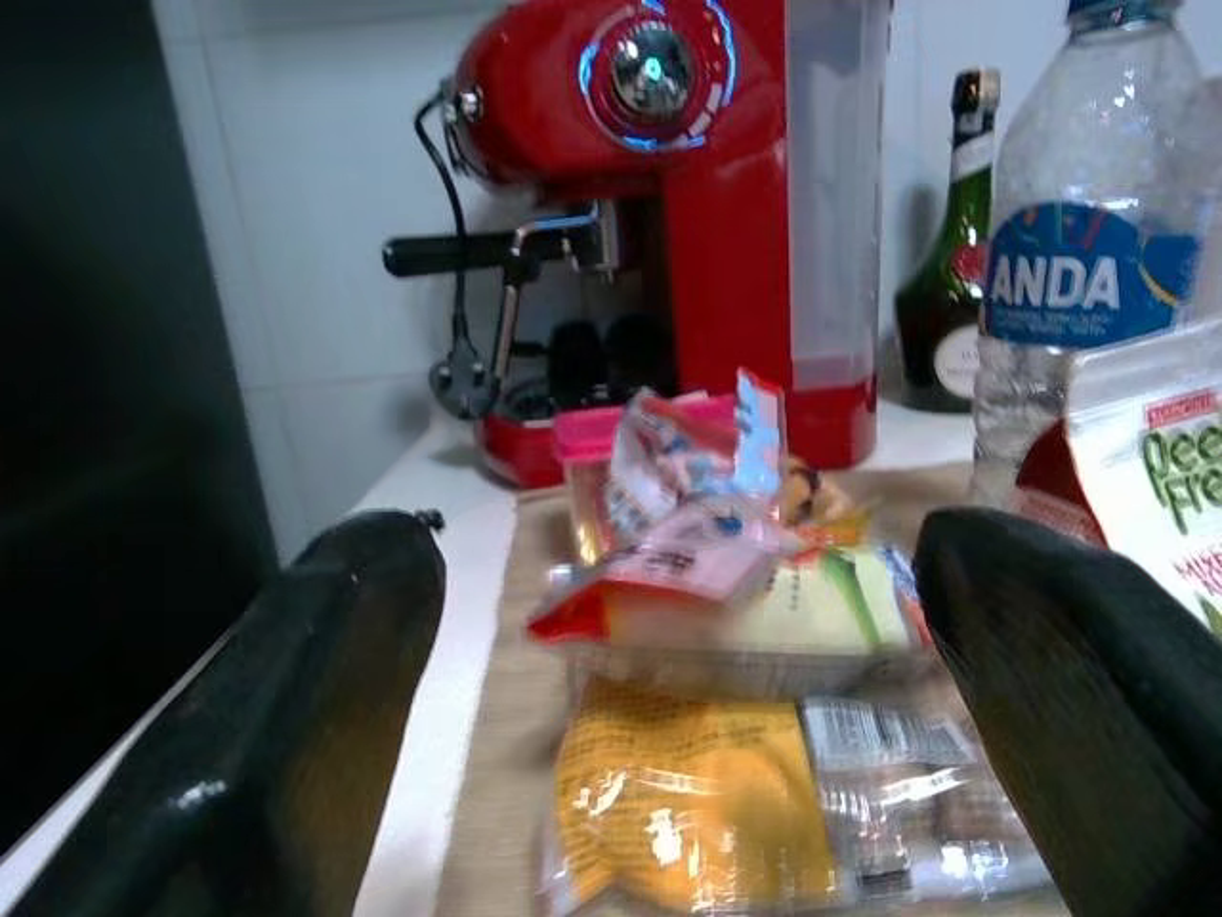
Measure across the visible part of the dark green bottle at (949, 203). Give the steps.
Actual span: about 22.7 cm
Edges: (926, 408), (964, 72)
Apparent span = sqrt((964 - 926)^2 + (408 - 72)^2) = 338 px
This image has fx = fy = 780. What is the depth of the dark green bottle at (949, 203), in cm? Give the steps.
Depth = focal length * actual span / apparent span = 780 * 22.7 / 338 = 52.4 cm
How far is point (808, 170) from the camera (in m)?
0.426
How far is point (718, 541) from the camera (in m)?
0.175
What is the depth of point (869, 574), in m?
0.182
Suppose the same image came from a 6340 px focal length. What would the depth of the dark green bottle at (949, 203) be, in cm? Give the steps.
Depth = focal length * actual span / apparent span = 6340 * 22.7 / 338 = 425.8 cm
